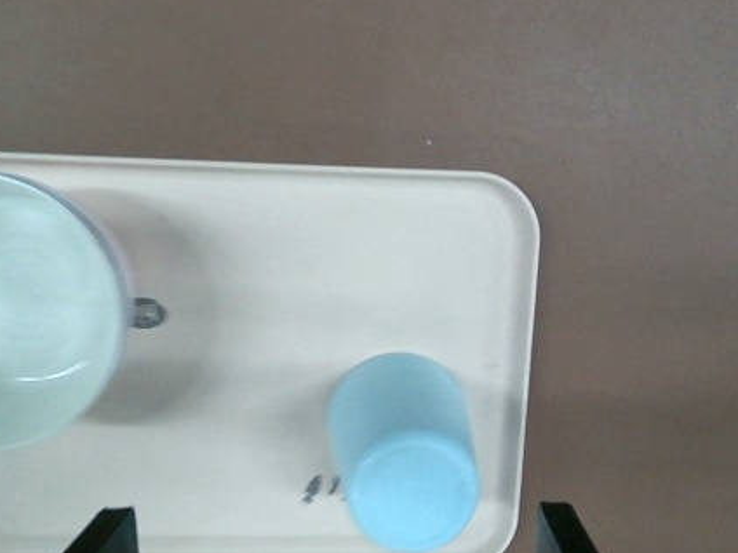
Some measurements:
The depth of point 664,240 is 35.3 cm.
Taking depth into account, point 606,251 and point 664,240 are 3.2 cm apart.
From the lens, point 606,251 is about 35.2 cm away.
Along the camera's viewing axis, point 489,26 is 32.9 cm out.
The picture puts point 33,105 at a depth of 32.3 cm.
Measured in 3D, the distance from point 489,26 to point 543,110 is 4.9 cm.
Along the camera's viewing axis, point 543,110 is 33.7 cm out.
